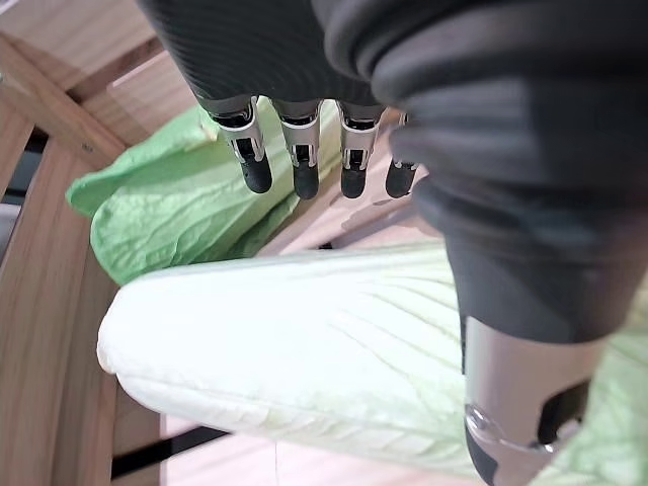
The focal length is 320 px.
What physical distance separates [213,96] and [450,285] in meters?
0.11

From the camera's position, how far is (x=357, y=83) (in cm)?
8.1

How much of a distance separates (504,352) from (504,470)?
36 mm

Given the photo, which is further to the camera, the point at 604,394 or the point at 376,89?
the point at 604,394

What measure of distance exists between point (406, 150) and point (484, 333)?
4.1 centimetres

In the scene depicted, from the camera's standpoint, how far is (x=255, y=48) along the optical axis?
71mm

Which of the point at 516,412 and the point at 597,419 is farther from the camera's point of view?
the point at 597,419

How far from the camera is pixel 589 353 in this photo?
6.0 centimetres

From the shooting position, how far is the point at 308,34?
0.07m

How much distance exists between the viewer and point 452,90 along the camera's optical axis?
5.0 cm

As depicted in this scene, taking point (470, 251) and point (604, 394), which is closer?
point (470, 251)

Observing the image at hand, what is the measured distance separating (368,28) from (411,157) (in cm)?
2.3

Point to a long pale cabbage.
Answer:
(305, 345)

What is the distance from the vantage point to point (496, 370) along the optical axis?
2.66 inches

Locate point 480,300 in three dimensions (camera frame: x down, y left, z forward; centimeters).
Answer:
(0.7, -3.0, 6.5)

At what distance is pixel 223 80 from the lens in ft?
0.28

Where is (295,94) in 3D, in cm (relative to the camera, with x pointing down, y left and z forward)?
(-4.8, 1.0, 8.9)

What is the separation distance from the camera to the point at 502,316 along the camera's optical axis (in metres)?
0.06
